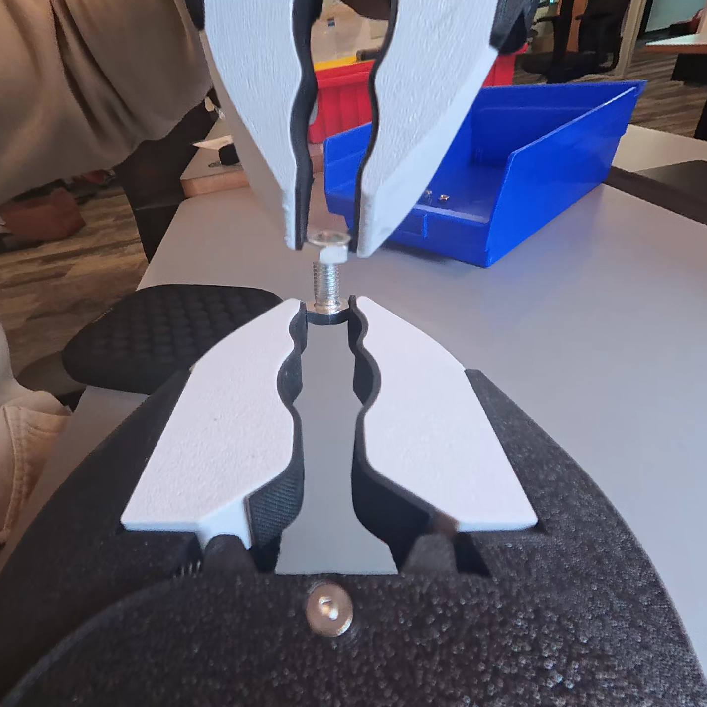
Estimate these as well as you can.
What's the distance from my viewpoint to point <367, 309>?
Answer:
11.9 cm.
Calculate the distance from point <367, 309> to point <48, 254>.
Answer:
342.7 cm.
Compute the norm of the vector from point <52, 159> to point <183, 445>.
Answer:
31.7 cm.
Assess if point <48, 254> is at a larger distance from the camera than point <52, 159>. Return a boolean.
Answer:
True
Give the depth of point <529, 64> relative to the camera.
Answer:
303.2 cm.
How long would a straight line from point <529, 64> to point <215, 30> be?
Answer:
390.3 cm.
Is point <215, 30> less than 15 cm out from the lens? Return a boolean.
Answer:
True
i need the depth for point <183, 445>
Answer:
7.5 cm.
